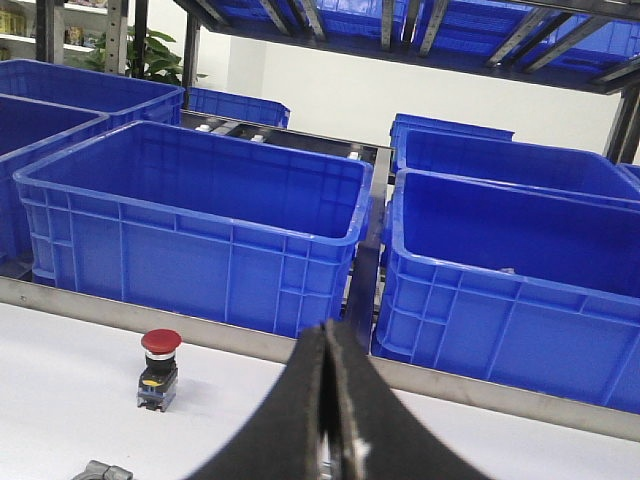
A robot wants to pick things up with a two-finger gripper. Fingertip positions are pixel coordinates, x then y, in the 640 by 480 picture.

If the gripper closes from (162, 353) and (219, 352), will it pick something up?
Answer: No

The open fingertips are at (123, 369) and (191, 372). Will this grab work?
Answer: Yes

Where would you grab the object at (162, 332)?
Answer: [[128, 365], [189, 364]]

